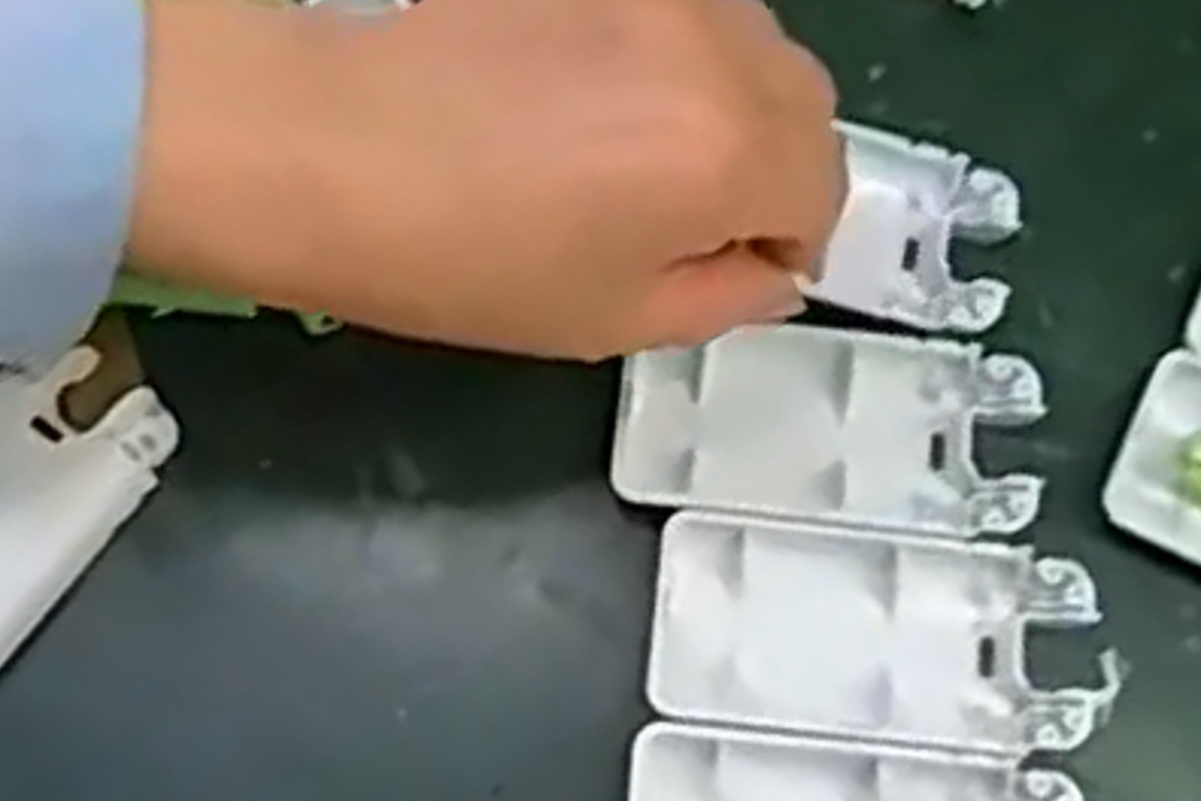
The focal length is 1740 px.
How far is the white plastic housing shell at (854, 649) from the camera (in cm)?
38.2
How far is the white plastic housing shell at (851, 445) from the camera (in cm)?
40.1
